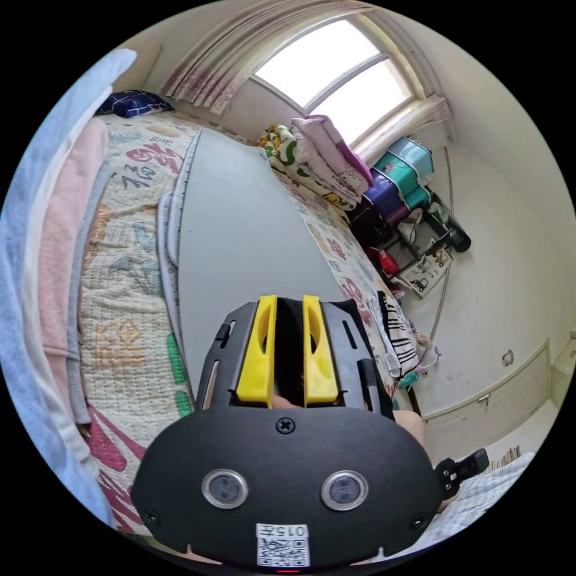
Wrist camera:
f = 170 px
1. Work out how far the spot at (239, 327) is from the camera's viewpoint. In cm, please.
It's about 9.1 centimeters away.
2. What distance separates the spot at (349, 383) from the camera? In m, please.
Close to 0.064 meters.
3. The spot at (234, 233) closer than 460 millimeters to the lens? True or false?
True
